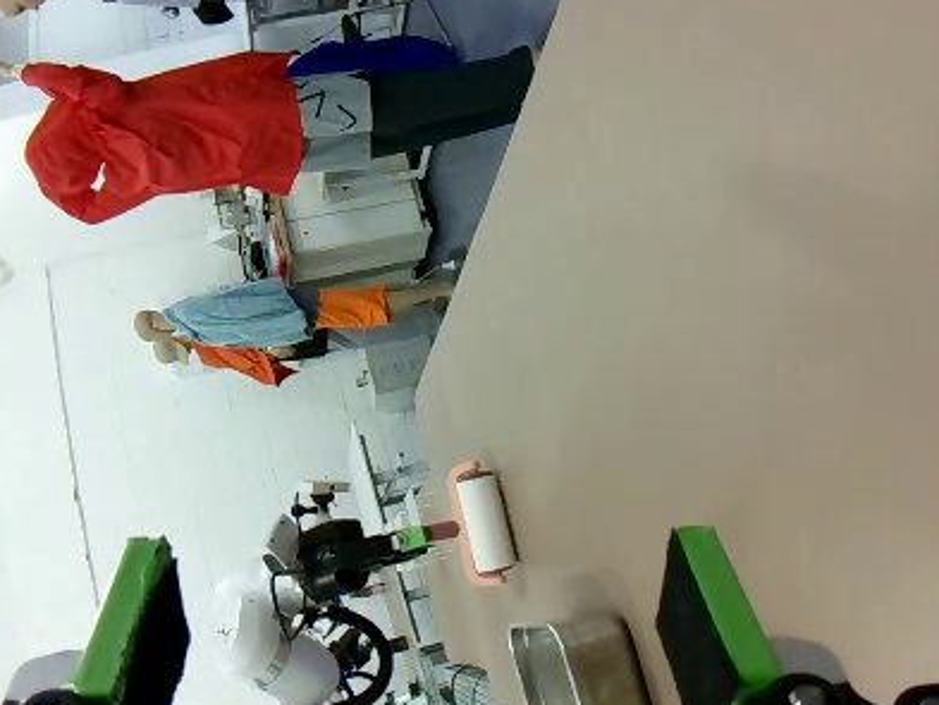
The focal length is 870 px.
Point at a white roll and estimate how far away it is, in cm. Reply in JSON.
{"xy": [483, 507], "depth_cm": 90.8}
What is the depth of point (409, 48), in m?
2.582
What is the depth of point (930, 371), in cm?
26.9
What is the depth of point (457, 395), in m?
1.022
